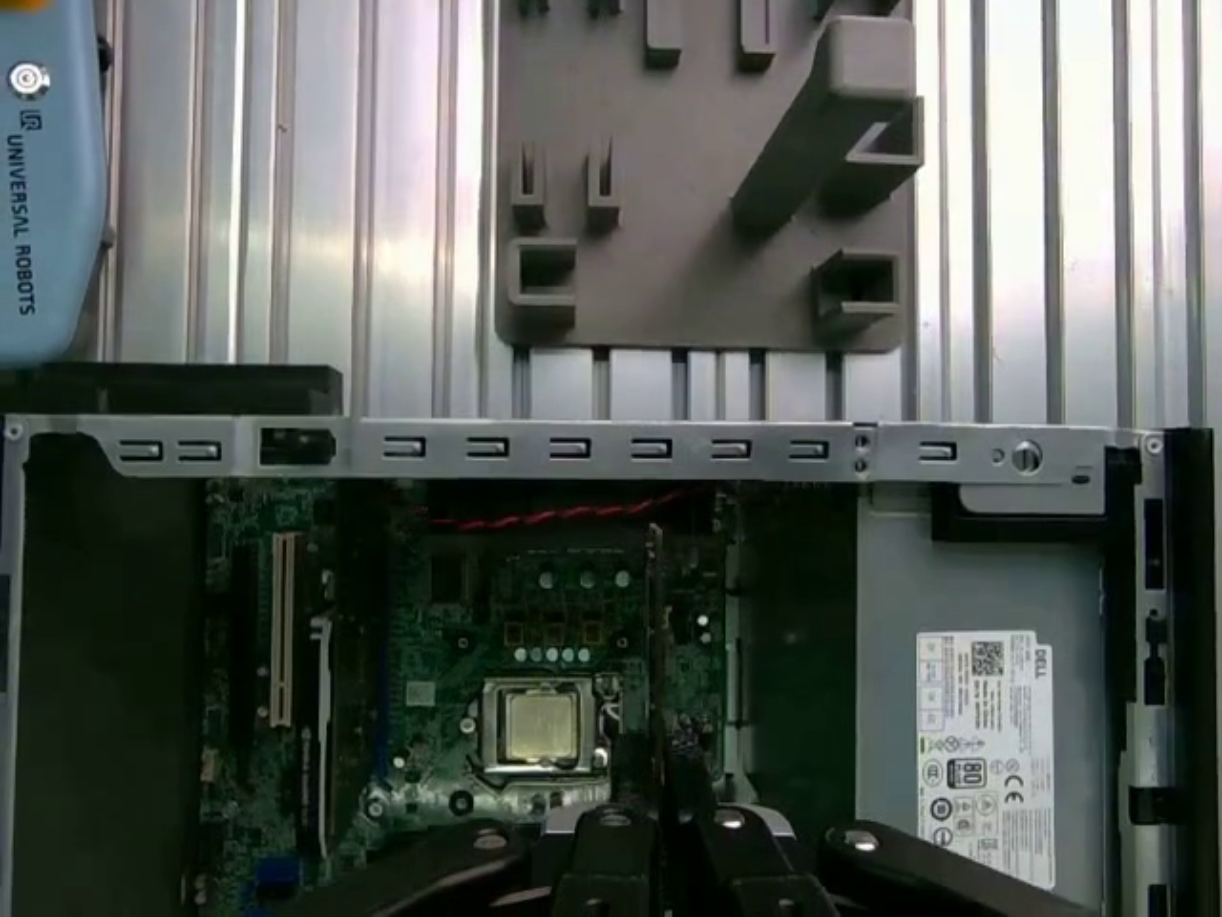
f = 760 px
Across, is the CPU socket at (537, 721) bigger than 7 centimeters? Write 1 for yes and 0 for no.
0
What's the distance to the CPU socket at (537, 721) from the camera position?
35.1 centimeters from the camera.
